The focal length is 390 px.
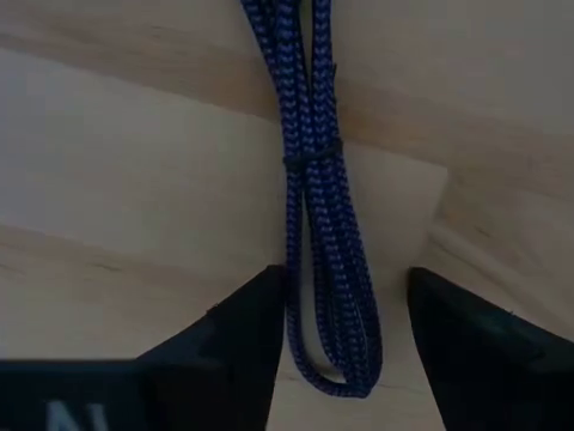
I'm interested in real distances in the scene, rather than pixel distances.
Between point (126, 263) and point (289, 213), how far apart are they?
0.050 meters

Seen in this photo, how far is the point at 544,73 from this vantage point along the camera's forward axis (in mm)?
87

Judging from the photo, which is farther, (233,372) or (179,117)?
(179,117)

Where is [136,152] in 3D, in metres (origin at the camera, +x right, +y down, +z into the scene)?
(-0.039, -0.016, 0.103)

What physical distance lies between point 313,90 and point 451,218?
0.158 ft

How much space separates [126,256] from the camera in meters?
0.111

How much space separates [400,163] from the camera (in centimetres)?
9.6

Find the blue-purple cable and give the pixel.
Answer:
(325, 205)

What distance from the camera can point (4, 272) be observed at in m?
0.117

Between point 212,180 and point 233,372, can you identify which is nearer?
point 233,372

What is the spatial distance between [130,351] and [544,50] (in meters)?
0.138

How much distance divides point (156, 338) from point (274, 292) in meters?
0.049

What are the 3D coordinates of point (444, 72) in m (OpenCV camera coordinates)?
(0.038, -0.034, 0.090)

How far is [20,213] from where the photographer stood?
0.366 feet

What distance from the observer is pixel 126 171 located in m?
0.105

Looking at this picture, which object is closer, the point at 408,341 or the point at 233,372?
the point at 233,372

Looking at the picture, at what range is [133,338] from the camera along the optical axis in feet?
0.388

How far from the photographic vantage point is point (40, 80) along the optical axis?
0.333 feet
